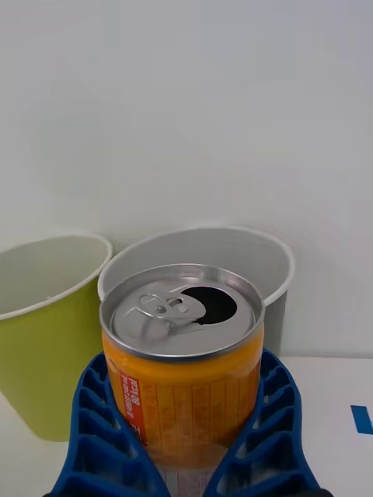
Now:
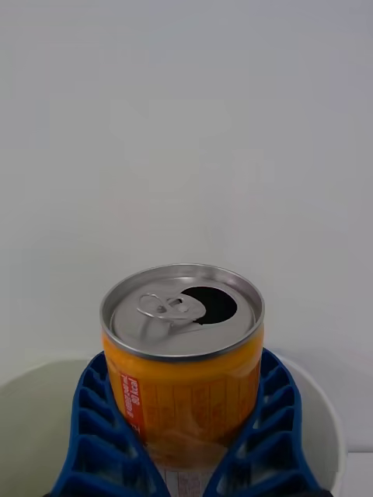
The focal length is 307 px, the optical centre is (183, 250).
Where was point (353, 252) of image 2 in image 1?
[324, 121]
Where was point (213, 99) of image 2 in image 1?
out of view
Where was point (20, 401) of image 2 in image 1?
[20, 267]
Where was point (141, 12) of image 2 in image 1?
out of view
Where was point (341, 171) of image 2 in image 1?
[310, 29]
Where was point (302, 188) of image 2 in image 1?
[273, 49]
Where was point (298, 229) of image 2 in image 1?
[270, 94]
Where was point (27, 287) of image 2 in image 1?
[31, 157]
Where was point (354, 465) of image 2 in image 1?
[329, 366]
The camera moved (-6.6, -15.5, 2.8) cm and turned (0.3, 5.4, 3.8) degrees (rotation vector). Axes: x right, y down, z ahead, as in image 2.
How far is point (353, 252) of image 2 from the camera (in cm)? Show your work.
In image 1: (324, 121)
Lens distortion: small
Without the rotation = (324, 121) rotated by (-0.3, -5.4, -3.8) degrees = (282, 120)
Parallax in y = 120 - 252 = -132 px
Pixels from centre = 120 - 250 = -130 px
Depth = (focal length * move down - pixels from centre * move ahead) / parallax = (307 * (-15.5) - (-130) * 2.8) / (-132) = (-4758.5 - (-364)) / (-132) = -4394.5 / (-132) = 33.3 cm
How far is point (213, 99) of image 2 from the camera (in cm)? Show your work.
In image 1: out of view, so can't triangulate
Estimated depth ≈ 27.2 cm
